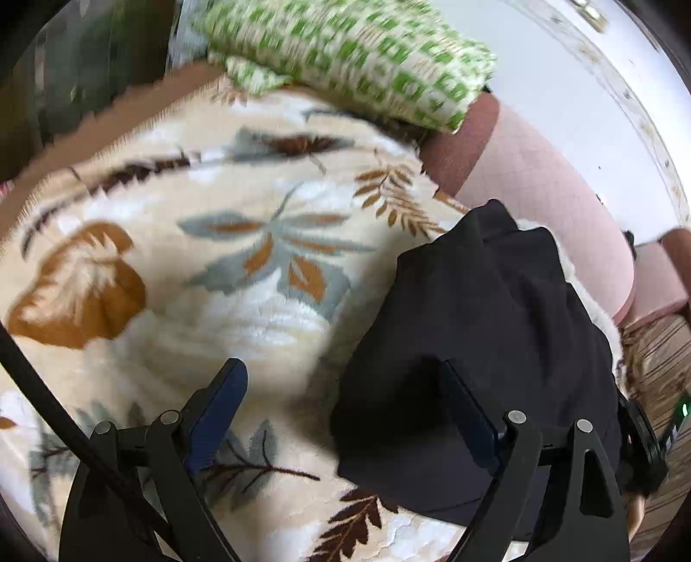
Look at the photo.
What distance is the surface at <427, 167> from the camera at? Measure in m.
The distance from the camera to the surface at <427, 167> is 0.442 m.
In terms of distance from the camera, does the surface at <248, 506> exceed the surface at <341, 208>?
No
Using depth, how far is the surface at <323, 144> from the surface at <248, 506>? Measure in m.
Between the surface at <323, 144> and the surface at <248, 506>, the distance is 0.381 m.
